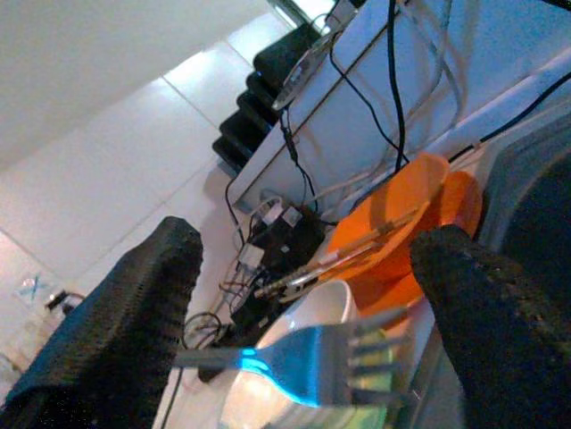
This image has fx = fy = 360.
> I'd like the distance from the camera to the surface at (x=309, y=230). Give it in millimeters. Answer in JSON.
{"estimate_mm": 746}
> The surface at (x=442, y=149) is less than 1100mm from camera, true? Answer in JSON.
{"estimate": true}
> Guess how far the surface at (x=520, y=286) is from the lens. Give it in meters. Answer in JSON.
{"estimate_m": 0.066}
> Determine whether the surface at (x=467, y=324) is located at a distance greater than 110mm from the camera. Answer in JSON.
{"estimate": false}
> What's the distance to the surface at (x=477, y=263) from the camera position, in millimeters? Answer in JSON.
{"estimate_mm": 74}
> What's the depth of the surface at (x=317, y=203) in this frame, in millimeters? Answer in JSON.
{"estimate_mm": 731}
